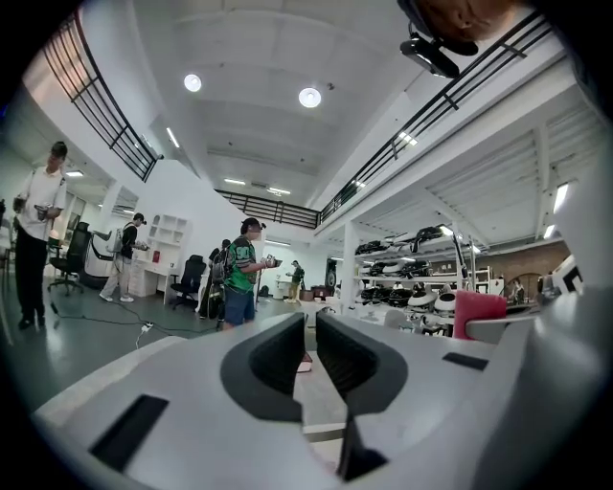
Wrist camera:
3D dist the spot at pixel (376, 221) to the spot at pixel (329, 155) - 3.7 metres
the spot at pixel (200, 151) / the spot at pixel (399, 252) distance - 8.1 metres
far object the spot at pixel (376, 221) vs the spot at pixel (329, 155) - the spot at pixel (329, 155)
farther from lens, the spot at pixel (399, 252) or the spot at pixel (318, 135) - the spot at pixel (318, 135)
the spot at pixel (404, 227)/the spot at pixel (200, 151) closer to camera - the spot at pixel (404, 227)
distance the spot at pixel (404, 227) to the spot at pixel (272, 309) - 4.4 metres
